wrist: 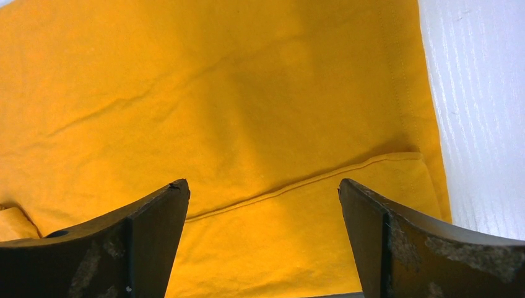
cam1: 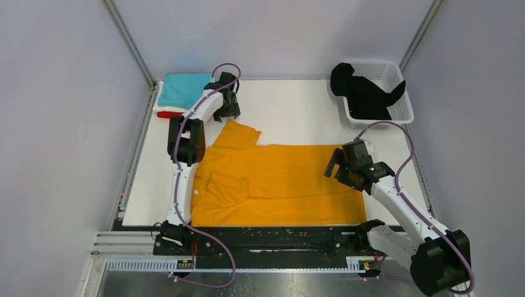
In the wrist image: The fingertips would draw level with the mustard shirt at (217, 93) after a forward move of 8.8 cm.
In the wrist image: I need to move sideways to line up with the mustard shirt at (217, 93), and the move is 3.7 cm left.
